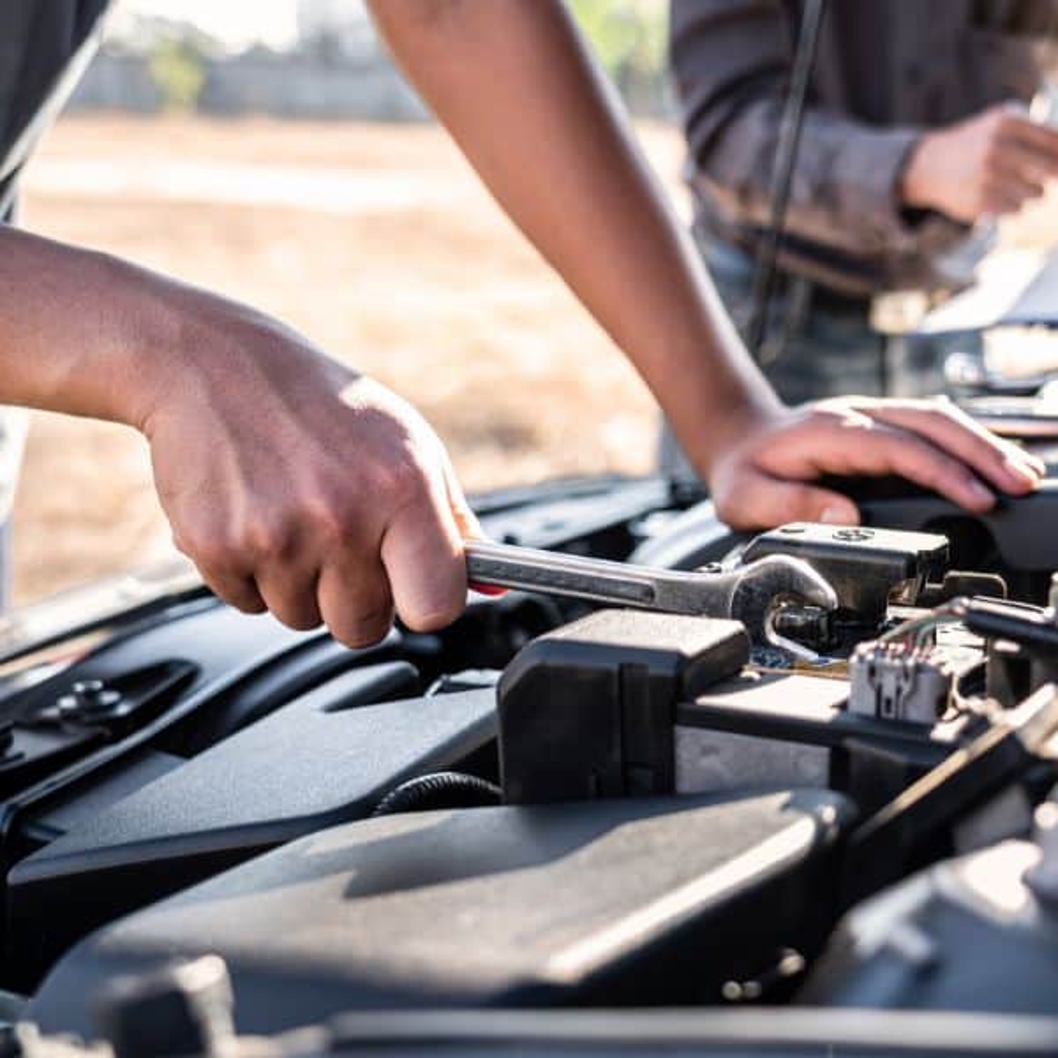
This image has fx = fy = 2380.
**Question:** What distance is the black plastic engine cover located at 494,910 from the camera at? (Unit: cm) Leave out the unit.
**Answer:** 86.5

